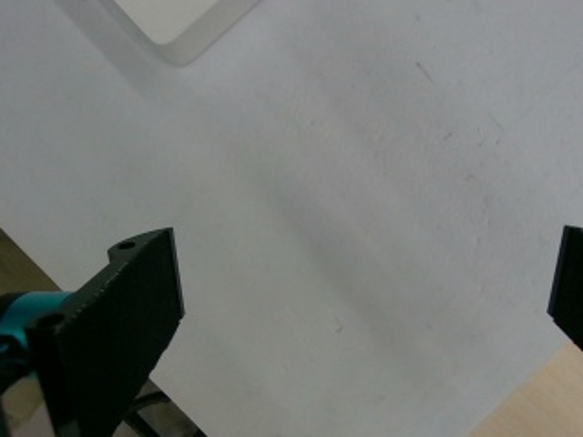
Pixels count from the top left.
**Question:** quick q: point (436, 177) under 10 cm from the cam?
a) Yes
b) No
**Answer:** b

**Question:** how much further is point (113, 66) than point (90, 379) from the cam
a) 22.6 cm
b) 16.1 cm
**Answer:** b

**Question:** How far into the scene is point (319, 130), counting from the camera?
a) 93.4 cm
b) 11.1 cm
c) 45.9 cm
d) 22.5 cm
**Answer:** d

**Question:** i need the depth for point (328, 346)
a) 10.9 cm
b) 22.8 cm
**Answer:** b

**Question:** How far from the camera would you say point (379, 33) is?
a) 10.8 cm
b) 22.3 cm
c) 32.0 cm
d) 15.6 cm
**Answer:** b

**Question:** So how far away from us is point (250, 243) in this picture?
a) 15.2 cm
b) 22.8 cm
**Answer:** b

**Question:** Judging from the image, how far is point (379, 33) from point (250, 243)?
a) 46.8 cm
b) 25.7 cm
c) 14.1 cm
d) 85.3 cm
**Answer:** c

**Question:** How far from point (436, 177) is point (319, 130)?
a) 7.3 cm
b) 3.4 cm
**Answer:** a

